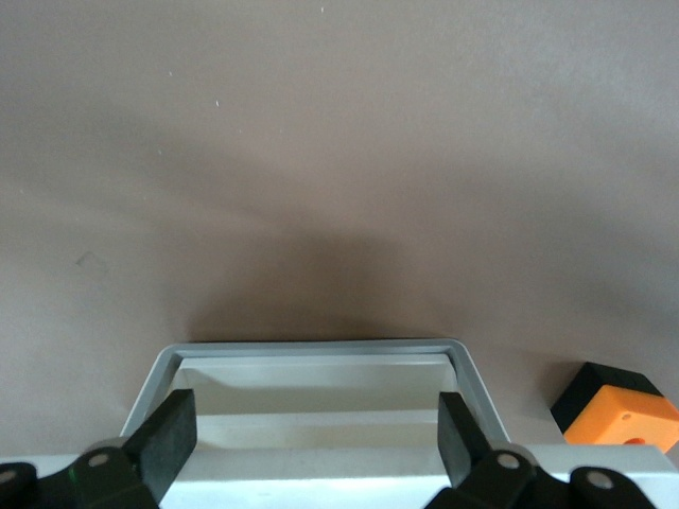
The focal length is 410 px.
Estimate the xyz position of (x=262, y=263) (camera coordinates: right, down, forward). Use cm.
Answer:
(-6.9, 0.4, 35.5)

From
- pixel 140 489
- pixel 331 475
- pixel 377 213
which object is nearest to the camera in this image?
pixel 140 489

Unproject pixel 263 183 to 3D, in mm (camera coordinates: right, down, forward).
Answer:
(-62, -59, 321)

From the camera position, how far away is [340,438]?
32.5 cm

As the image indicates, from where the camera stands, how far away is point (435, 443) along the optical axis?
33.0 centimetres

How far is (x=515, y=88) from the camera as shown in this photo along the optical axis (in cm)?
28.9

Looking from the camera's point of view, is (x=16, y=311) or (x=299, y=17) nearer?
(x=299, y=17)

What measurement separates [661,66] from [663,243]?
0.484 feet

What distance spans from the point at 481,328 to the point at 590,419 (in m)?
0.14

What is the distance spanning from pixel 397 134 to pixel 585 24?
140mm

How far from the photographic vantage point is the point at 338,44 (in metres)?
0.28

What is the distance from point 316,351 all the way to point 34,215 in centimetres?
26.2

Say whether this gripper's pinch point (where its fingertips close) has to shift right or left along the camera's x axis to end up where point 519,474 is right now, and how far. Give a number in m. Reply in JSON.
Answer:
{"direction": "right", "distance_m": 0.053}

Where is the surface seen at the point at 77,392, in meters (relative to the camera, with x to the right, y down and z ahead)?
(-0.277, 0.140, 0.426)

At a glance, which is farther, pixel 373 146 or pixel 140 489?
pixel 373 146

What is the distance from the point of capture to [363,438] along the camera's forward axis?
326mm

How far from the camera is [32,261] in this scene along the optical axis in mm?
352

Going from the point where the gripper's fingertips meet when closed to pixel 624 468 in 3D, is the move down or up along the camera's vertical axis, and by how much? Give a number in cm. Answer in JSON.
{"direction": "down", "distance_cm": 1.9}

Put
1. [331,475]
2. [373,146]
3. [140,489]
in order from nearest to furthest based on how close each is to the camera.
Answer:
[140,489]
[331,475]
[373,146]

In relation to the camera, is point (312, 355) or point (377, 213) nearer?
point (377, 213)

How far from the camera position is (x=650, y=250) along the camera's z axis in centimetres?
35.3

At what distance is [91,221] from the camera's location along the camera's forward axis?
334mm

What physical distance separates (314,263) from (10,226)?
0.25 m

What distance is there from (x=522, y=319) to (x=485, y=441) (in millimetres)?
300

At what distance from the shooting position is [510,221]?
1.110 feet

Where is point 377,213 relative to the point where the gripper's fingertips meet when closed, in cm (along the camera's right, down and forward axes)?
(3.8, -9.9, 17.0)

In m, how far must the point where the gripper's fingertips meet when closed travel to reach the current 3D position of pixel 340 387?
0.23
